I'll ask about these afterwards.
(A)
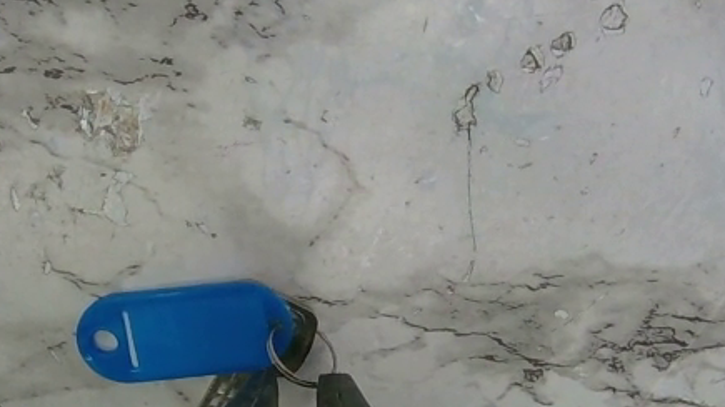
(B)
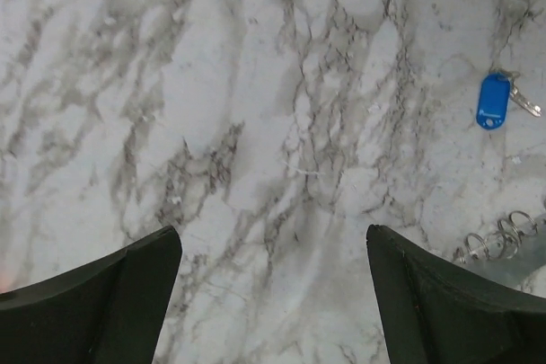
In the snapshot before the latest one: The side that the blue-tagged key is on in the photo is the left.
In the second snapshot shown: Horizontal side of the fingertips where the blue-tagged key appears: right
